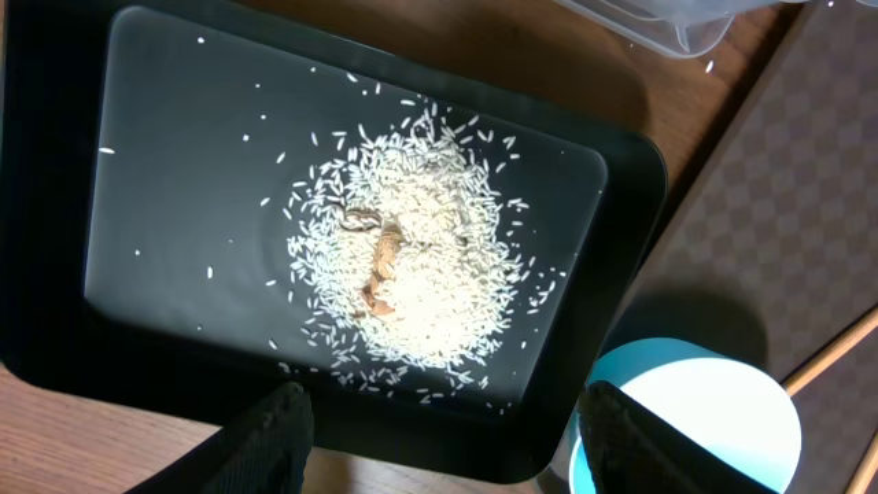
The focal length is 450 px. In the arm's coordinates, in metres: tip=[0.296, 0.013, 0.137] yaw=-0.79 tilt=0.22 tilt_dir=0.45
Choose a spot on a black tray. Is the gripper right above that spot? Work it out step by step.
Black tray: at (74, 351)
Going straight down, the gripper lands at: (420, 247)
Gap right in the image ≈ -0.177 m
Gap up in the image ≈ -0.054 m
Image right, in the arm's axes = (cos(yaw), sin(yaw)) = (cos(-0.79), sin(-0.79)) = (0.704, -0.710)
Image up, in the arm's axes = (-sin(yaw), cos(yaw)) = (0.710, 0.704)
Move = gap right × image right + gap up × image up = -0.177 × (0.704, -0.710) + (-0.054) × (0.710, 0.704) = (-0.163, 0.088) m
New position = tip + move = (0.296, 0.013) + (-0.163, 0.088) = (0.133, 0.101) m
Distance to move = √((-0.163)² + 0.088²) = 0.185 m
Lined up (within 0.02 m)? 0.185 ≥ 0.02, so no
